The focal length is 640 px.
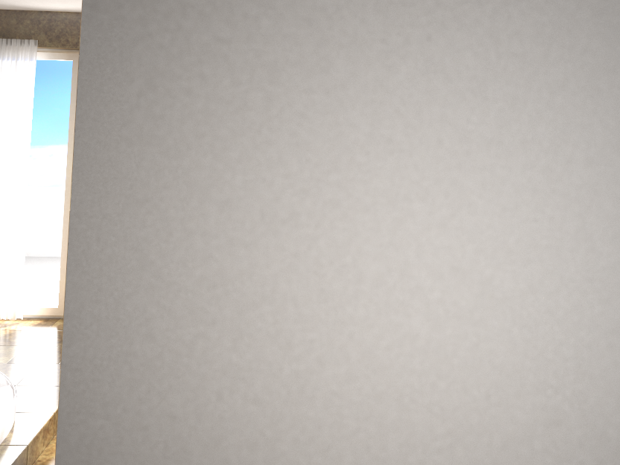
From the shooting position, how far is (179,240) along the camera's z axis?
60.8 inches

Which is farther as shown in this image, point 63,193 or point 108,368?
point 63,193

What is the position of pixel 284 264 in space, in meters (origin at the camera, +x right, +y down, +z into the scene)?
(-0.06, 0.07, 1.56)

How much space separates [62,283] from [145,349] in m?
4.29

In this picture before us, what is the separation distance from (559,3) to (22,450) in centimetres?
302

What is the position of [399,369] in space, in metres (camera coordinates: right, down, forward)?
(0.21, 0.31, 1.61)

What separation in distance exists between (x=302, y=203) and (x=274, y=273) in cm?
17

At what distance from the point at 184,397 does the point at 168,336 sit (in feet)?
0.46

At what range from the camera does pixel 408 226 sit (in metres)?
1.55

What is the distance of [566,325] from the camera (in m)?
1.60

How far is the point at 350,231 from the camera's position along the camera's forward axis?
155 cm

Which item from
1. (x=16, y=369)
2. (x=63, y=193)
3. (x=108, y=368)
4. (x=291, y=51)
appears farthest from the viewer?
(x=63, y=193)

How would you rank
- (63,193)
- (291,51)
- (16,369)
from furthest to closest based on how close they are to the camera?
(63,193) → (16,369) → (291,51)

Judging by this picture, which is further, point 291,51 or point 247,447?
point 247,447

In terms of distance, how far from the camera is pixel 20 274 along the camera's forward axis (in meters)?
5.42

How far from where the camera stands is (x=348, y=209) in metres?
1.54

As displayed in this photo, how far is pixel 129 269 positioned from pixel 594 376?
1.11 m

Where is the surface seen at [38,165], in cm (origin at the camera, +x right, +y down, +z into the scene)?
(-788, -194, 1896)

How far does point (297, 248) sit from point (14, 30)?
458 cm

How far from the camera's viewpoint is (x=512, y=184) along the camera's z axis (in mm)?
1542

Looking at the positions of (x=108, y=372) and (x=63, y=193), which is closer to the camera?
(x=108, y=372)

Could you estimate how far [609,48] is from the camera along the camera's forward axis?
4.90ft

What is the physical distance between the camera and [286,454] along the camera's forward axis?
1.63 metres
